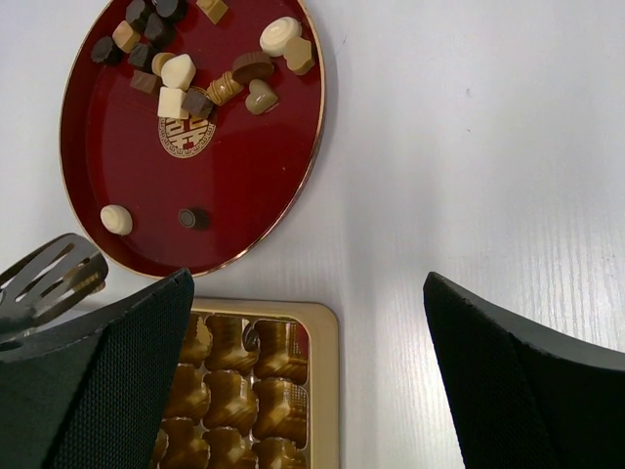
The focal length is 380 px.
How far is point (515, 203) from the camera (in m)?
0.264
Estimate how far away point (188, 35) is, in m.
0.374
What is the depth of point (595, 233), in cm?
24.5
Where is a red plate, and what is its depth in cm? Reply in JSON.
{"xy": [248, 175], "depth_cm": 34.0}
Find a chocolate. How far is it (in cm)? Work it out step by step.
Position in the image: (104, 53)
Opposite edges: (92, 50), (120, 50)
Size in pixels = 120 - 92 = 28 px
Actual size ≈ 3.0 cm
Depth = focal length · actual size / size in pixels = 380 · 3.0 / 28 = 40.7 cm
